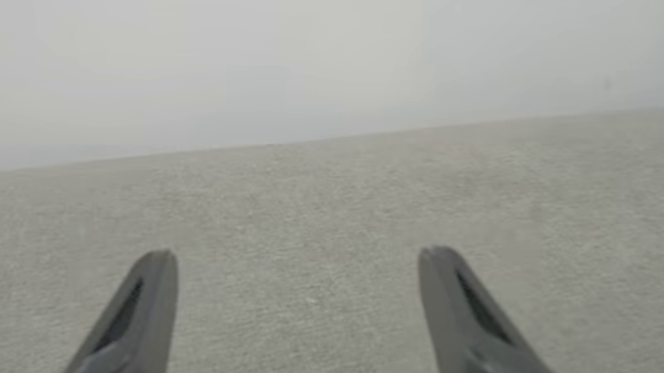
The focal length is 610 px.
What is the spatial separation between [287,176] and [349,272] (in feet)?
0.319

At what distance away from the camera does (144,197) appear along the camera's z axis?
336 millimetres

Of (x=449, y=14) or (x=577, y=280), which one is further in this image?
(x=449, y=14)

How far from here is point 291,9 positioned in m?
0.546

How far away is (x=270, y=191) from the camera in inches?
13.57

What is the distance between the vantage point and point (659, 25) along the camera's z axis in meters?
0.711

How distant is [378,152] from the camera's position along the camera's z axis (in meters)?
0.395

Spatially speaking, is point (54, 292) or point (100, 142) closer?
point (54, 292)

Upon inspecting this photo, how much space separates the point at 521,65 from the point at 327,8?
23.8 centimetres

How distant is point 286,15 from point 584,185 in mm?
306

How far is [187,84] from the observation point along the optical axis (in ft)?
1.792

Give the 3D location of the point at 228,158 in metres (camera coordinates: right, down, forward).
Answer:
(-0.066, -0.019, 0.385)

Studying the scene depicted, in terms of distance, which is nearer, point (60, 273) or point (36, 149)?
point (60, 273)

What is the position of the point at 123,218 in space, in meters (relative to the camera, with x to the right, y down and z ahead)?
(-0.109, 0.016, 0.316)

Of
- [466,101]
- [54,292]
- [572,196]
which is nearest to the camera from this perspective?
[54,292]

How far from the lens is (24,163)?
1.722ft

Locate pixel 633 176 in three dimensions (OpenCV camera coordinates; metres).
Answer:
(0.178, -0.006, 0.372)

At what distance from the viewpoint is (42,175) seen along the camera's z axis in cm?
36.3

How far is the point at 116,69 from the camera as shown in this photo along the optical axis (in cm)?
51.8

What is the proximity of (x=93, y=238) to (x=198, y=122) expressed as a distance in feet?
0.919

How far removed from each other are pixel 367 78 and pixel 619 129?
0.246 meters

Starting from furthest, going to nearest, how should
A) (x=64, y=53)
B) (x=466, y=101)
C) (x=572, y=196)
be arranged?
(x=466, y=101) → (x=64, y=53) → (x=572, y=196)

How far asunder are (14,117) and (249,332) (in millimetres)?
373
